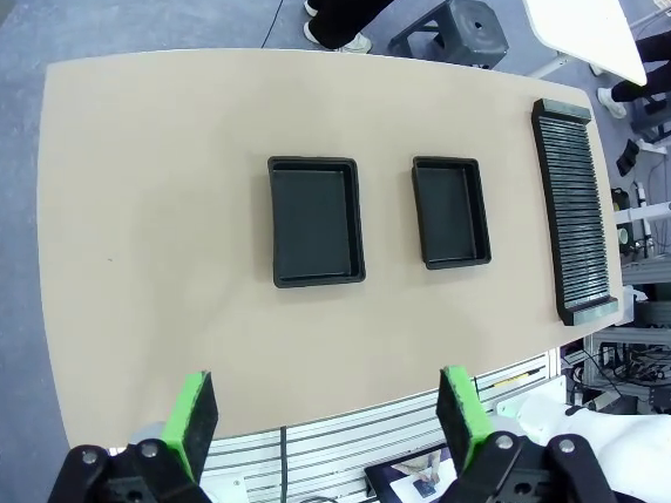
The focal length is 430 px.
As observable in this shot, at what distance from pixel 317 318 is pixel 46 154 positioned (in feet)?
1.585

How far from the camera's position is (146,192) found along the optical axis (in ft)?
1.839

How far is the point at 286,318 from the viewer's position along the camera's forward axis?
2.027 ft

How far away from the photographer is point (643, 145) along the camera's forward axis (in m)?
2.311

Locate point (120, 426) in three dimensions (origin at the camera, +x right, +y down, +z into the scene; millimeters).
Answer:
(-310, 254, 521)

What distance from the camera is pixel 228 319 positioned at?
1.931 feet

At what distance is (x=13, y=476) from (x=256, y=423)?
131.9cm

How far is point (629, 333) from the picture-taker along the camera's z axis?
1603 mm

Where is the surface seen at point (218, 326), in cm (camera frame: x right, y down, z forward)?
(-16.7, 10.8, 58.4)

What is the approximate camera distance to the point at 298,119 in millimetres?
647

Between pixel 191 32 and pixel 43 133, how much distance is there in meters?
1.153

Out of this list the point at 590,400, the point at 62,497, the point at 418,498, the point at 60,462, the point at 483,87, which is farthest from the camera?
the point at 590,400

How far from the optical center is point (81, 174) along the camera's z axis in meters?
0.528

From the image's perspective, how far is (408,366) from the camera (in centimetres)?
67.9

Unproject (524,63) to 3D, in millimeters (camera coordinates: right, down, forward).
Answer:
(1059, -1040, 2031)

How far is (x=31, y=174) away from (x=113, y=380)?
1.112 meters

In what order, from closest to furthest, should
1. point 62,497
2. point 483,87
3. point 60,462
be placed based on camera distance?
point 62,497, point 483,87, point 60,462

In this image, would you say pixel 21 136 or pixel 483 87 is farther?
pixel 21 136

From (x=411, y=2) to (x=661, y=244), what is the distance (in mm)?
2367

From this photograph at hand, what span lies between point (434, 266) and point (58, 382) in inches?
23.86

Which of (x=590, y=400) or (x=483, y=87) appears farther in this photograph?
(x=590, y=400)

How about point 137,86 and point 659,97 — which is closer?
point 137,86

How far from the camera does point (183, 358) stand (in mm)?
563
